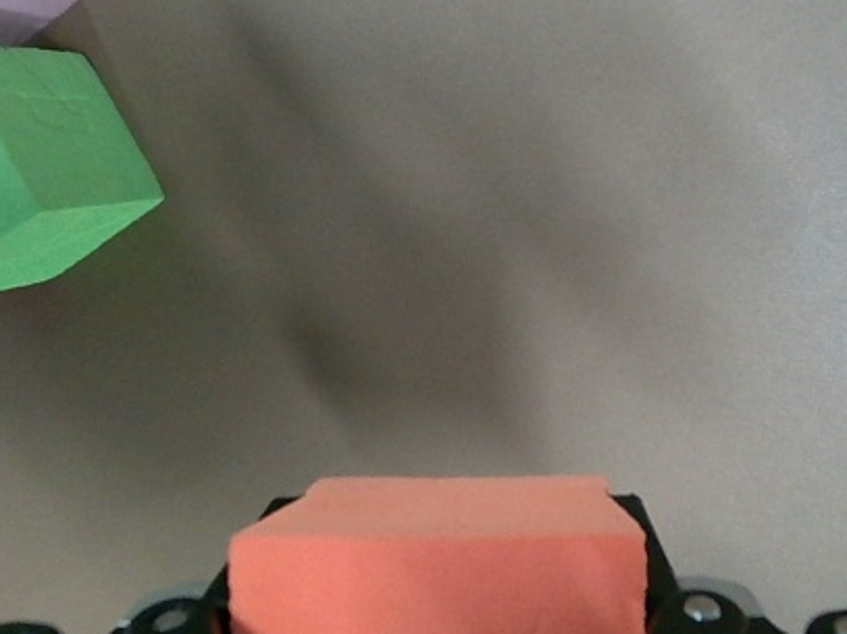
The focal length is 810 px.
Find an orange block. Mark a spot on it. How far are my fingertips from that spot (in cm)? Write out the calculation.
Where the fingertips would meet: at (457, 528), depth: about 16.4 cm
Orange block: at (402, 605), depth: about 11.3 cm
Ahead = object depth - fingertip depth = 11.3 - 16.4 = -5.1 cm
Right of the fingertips: about -0.4 cm
Down from the fingertips: about -0.8 cm
Straight-line distance = sqrt(ahead^2 + right^2 + down^2) = sqrt((-5.1)^2 + (-0.4)^2 + (-0.8)^2) = 5.2 cm
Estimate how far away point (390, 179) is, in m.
0.264
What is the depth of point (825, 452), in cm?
24.3
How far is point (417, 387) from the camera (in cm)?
27.0
